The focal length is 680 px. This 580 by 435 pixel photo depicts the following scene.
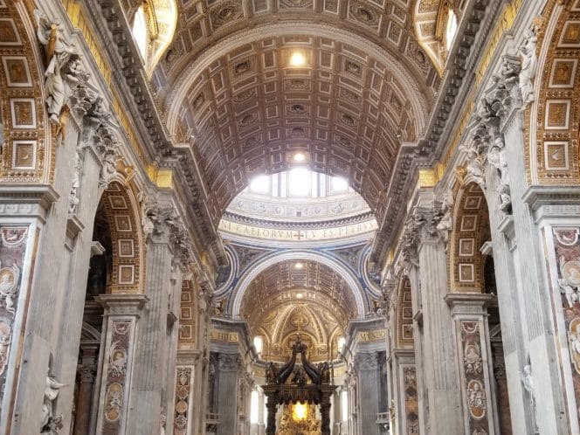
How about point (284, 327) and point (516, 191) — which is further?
point (284, 327)

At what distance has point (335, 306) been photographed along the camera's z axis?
4887 centimetres

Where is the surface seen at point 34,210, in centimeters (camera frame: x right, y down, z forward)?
(-390, -11, 1059)

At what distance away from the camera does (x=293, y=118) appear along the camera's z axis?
25661mm

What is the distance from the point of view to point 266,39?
67.6ft

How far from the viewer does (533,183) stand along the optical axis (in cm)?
1045

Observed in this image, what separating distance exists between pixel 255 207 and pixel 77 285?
3067 centimetres

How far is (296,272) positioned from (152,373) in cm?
2843

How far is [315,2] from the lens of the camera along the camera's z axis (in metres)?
19.8

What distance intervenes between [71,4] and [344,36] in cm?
1018

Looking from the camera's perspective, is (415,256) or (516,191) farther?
(415,256)

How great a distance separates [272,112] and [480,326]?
483 inches

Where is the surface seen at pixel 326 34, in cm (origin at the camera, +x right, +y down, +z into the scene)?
(109, -550, 2042)

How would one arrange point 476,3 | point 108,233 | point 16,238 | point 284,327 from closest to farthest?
1. point 16,238
2. point 476,3
3. point 108,233
4. point 284,327

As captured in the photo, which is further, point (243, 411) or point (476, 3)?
point (243, 411)

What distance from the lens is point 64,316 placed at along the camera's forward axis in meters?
11.9

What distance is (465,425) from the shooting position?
1506 cm

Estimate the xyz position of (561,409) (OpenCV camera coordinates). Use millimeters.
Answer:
(3734, 2641, 9208)

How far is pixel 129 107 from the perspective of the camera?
15.3 meters

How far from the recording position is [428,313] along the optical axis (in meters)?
17.2

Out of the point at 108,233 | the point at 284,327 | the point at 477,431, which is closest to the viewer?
the point at 477,431

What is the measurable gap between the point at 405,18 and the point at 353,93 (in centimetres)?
476

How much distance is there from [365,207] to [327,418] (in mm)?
12482
